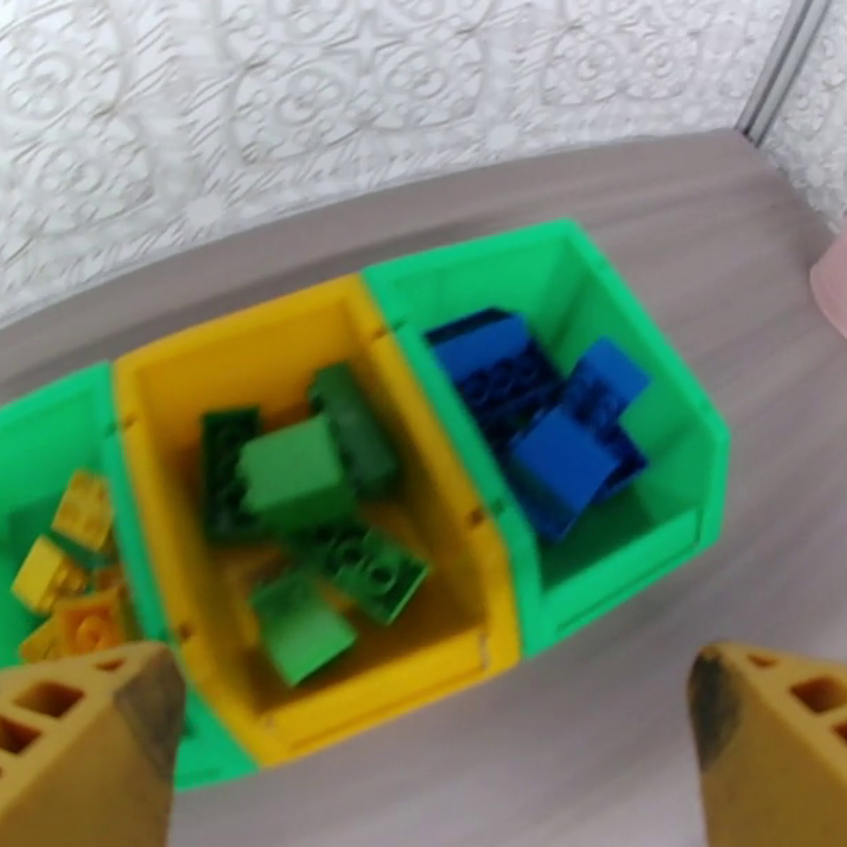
After a horizontal flip of the picture, which one should I tell a viewer is the leftmost, the yellow brick @ x=46, y=577 or the blue lego @ x=557, y=465?
Answer: The blue lego.
A horizontal scan of the image sees the yellow brick @ x=46, y=577 before the blue lego @ x=557, y=465. At which edge, right or left, does the scan finish?
Answer: Right.
To push the yellow bin @ x=255, y=357 aside, should the gripper travel along the left or right part of the frame?
Answer: Left.
A hand reaching in from which edge of the photo is more likely to knock the yellow bin @ x=255, y=357, left or right?
Answer: Left.
